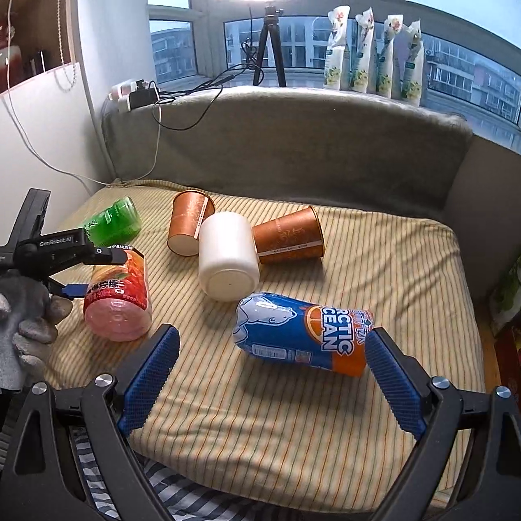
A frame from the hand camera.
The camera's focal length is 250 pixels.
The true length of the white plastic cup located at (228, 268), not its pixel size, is 113 millimeters.
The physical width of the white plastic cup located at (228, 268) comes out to 67 millimeters.
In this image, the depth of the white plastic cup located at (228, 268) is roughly 266 millimeters.
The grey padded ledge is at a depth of 428 millimeters.
